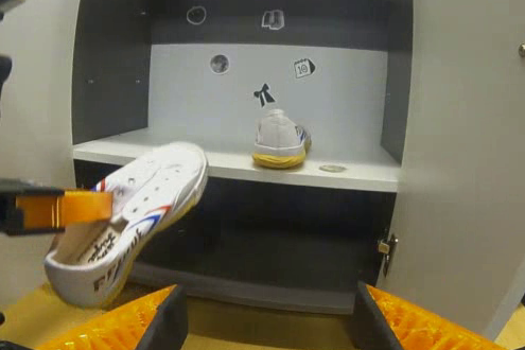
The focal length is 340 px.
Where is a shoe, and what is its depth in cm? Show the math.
Location: (283, 139)
Edges: (256, 135), (310, 144)
Size in pixels = sqrt((310 - 256)**2 + (144 - 135)**2) = 55 px
Real size ~ 6.9 cm
Depth = focal length * real size / size in pixels = 340 * 6.9 / 55 = 42.7 cm
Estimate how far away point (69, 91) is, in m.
0.409
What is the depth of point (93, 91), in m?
0.481
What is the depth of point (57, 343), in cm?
7.8
